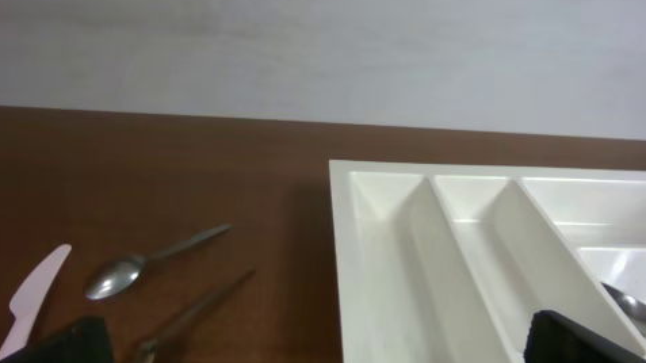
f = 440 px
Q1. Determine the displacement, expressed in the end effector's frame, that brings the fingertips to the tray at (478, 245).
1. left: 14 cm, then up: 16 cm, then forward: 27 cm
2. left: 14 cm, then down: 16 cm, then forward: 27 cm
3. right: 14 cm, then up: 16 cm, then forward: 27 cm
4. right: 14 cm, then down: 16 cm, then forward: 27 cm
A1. 4. right: 14 cm, then down: 16 cm, then forward: 27 cm

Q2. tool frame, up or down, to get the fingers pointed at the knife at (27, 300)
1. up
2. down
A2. 2. down

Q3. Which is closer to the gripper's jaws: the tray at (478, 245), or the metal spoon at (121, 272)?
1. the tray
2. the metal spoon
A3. 2. the metal spoon

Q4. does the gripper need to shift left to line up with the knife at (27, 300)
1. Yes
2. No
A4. 1. Yes

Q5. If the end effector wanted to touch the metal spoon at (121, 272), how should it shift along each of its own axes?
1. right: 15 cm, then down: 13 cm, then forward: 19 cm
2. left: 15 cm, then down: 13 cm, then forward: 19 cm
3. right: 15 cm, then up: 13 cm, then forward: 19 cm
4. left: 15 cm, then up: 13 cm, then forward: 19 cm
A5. 2. left: 15 cm, then down: 13 cm, then forward: 19 cm

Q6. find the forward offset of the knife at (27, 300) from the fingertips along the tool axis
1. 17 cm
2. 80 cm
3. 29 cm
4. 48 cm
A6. 1. 17 cm

